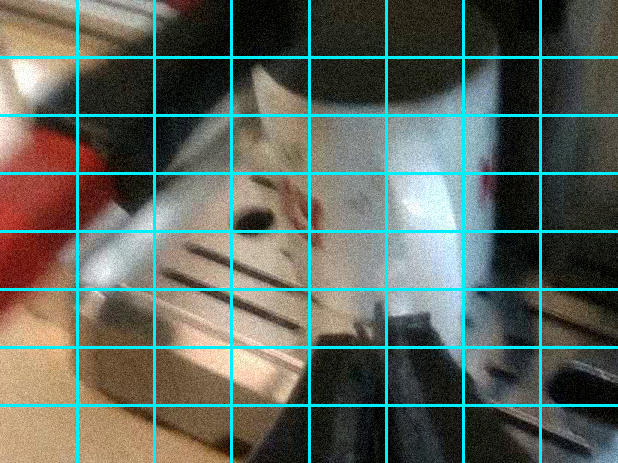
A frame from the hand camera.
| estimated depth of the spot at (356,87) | 26.7 cm |
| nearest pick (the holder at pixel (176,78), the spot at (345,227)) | the holder at pixel (176,78) |
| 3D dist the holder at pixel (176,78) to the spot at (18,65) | 42.4 cm |
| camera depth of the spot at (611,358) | 31.6 cm |
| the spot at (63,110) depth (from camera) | 20.7 cm |
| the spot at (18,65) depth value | 61.0 cm |
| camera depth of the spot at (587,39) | 30.2 cm |
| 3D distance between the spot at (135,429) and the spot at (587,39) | 23.4 cm |
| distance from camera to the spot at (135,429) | 38.5 cm |
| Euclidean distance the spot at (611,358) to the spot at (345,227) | 10.7 cm |
